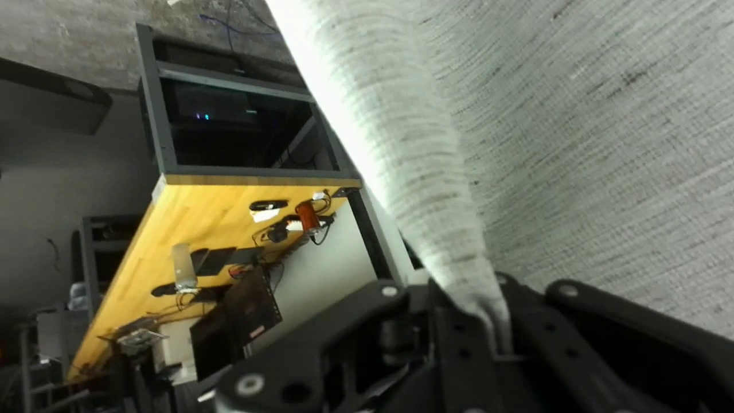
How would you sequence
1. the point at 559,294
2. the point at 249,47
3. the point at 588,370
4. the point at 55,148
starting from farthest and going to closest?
the point at 249,47, the point at 55,148, the point at 559,294, the point at 588,370

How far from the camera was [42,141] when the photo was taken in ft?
5.568

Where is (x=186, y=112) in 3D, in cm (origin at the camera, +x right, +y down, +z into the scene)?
(-73.2, -38.3, 169.3)

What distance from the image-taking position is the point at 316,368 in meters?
0.092

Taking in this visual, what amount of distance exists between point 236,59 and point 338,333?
2.214 m

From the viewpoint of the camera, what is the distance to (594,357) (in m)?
0.087

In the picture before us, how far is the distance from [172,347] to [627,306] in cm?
196.4

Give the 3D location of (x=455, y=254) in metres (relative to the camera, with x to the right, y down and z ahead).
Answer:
(0.025, 0.014, 0.123)

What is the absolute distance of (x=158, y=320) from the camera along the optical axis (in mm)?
1777

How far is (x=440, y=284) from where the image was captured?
12.3 cm

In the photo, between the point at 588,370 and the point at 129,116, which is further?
the point at 129,116

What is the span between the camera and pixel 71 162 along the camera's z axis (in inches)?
71.13

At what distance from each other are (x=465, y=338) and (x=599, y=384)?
27 mm

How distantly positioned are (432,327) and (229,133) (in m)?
1.855

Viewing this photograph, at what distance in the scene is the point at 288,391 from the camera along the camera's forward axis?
87mm

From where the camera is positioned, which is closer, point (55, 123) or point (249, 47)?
point (55, 123)

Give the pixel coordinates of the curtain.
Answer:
[573,143]

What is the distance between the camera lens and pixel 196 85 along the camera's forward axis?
176.6 centimetres
